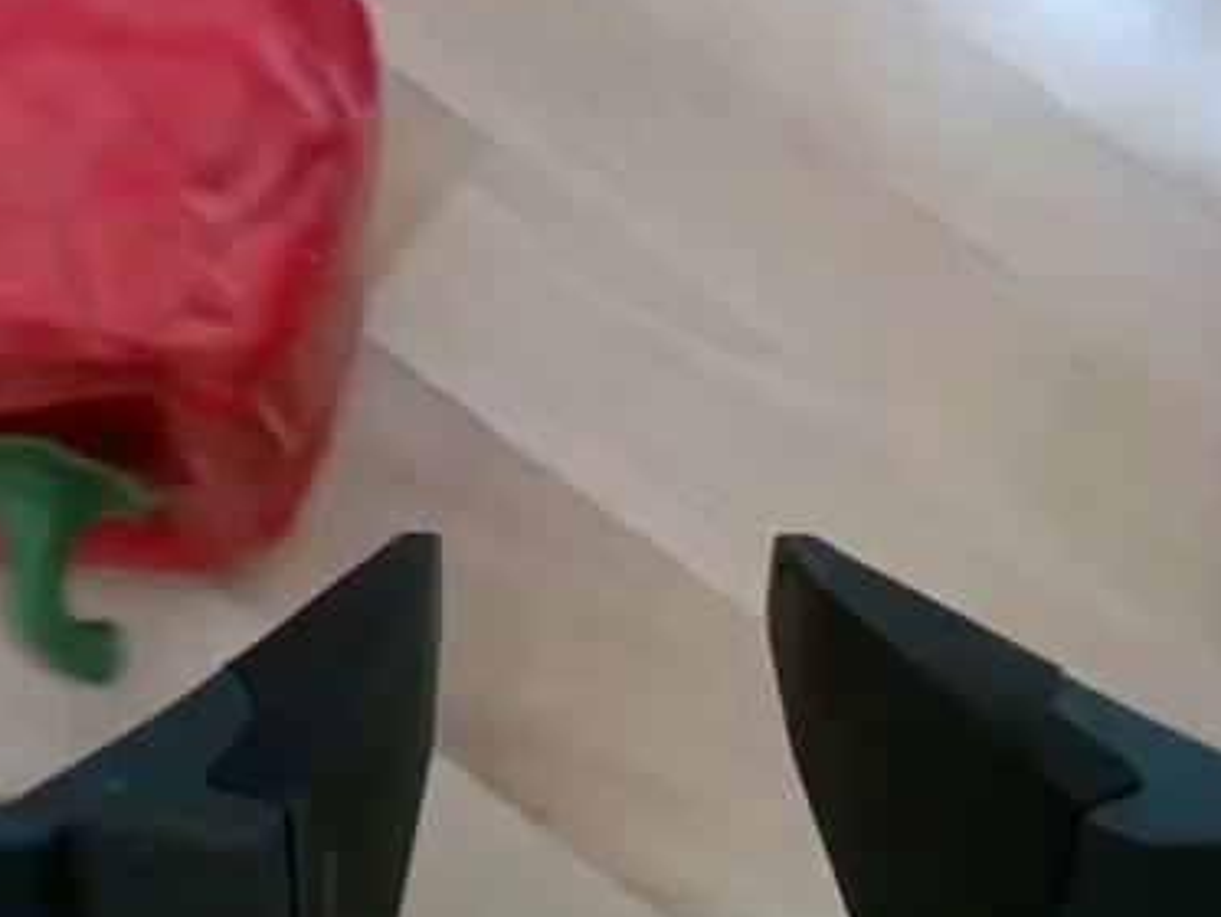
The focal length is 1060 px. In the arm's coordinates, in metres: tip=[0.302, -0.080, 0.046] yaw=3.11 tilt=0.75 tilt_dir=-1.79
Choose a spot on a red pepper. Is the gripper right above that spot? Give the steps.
Red pepper: pixel (63, 230)
Going straight down, the gripper lands at: (522, 652)
Gap right in the picture ≈ -0.058 m
Gap up in the picture ≈ 0.029 m
Picture right, in the arm's axes = (cos(yaw), sin(yaw)) = (cos(3.11), sin(3.11)) = (-1.000, 0.032)
Picture up, in the arm's axes = (-sin(yaw), cos(yaw)) = (-0.032, -1.000)
Move = gap right * picture right + gap up * picture up = -0.058 * (-1.000, 0.032) + 0.029 * (-0.032, -1.000) = (0.057, -0.031) m
New position = tip + move = (0.302, -0.080) + (0.057, -0.031) = (0.359, -0.111) m
Length of the move = sqrt(0.057^2 + (-0.031)^2) = 0.065 m
Lined up (within 0.02 m)? 0.065 >= 0.02, so no
